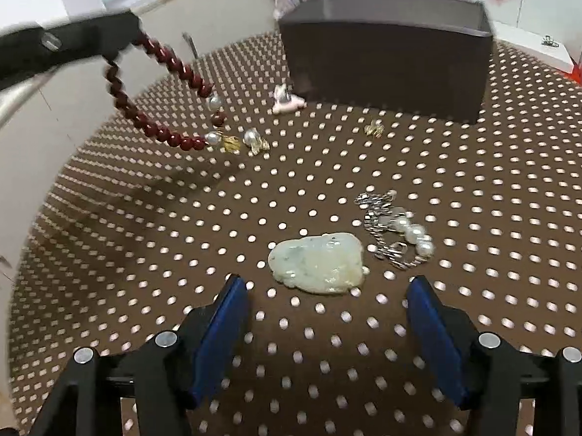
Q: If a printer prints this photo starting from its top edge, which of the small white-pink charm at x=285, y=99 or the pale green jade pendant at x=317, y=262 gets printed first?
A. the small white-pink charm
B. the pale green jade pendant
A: A
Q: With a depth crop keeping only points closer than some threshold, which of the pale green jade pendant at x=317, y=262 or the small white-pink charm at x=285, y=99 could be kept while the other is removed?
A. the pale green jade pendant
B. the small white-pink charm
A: A
